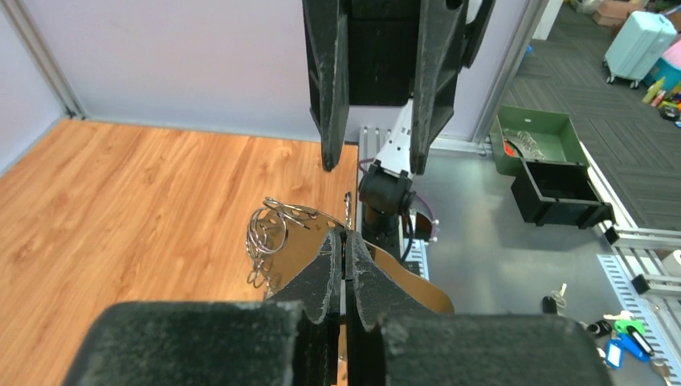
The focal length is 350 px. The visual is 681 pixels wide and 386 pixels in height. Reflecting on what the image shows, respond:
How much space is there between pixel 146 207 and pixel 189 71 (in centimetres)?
33.2

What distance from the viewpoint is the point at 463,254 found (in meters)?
0.640

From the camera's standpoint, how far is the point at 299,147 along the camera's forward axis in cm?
81.0

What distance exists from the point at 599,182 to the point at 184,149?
95.7 cm

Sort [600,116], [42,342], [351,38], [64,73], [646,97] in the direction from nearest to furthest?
[351,38] → [42,342] → [64,73] → [600,116] → [646,97]

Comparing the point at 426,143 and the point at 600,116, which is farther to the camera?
the point at 600,116

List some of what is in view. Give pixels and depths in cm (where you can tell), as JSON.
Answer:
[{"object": "black box", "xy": [562, 193]}, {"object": "small split rings", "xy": [265, 234]}, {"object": "small black-headed key", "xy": [551, 303], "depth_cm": 57.6}, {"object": "green tray", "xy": [501, 133], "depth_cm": 81.3}]

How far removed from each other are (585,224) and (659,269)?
0.485 feet

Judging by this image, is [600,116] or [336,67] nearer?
[336,67]

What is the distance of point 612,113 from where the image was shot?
263.3 cm

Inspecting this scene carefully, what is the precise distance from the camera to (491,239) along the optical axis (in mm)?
669

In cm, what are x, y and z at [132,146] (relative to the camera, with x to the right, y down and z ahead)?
(-47.6, -11.0, 76.6)

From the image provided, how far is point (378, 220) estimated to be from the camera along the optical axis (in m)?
0.615

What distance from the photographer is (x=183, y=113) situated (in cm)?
86.7

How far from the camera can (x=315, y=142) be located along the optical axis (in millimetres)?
826

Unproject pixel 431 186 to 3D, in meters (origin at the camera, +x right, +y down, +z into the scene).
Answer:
(0.184, -0.020, 0.755)

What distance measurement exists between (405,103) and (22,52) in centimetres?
92.3

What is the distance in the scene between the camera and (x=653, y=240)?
673 mm
